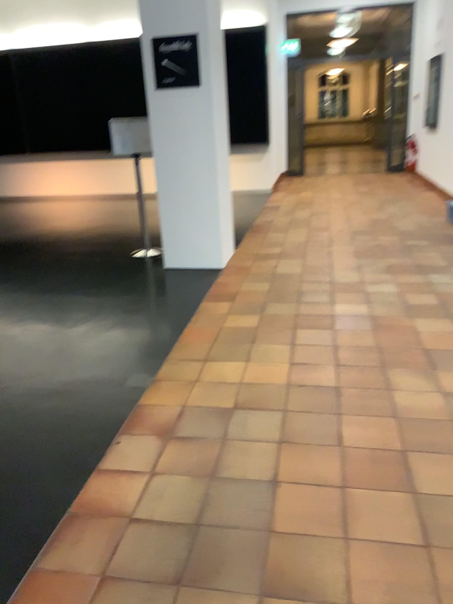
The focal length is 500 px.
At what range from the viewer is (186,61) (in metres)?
4.18

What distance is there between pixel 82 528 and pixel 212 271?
2.98 meters

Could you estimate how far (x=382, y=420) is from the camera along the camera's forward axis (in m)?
2.21

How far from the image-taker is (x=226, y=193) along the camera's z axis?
4629 millimetres

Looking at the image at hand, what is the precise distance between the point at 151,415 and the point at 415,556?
4.20 feet

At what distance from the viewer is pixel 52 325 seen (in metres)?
3.51

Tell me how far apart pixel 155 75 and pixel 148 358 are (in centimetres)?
261

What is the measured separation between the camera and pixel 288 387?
2547 millimetres

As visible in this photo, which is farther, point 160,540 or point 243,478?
point 243,478

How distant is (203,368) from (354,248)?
2.63 m

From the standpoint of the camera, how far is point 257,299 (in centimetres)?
375

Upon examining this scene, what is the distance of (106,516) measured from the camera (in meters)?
1.77

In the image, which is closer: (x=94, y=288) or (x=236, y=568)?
(x=236, y=568)

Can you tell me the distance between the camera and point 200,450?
210 cm

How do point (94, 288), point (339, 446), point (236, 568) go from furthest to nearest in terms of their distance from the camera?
point (94, 288), point (339, 446), point (236, 568)

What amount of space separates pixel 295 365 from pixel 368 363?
39 cm

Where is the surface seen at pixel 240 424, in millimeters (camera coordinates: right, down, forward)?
(68, 584, 2264)

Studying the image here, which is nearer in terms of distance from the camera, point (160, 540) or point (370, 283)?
point (160, 540)

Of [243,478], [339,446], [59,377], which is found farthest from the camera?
[59,377]

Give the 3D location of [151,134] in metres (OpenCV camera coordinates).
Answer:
(-0.66, -1.42, 4.44)

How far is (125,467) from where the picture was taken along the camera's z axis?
2.02 meters

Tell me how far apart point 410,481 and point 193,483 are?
0.80 m

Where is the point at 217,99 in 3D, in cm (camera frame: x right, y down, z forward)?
(-7, -166, 425)
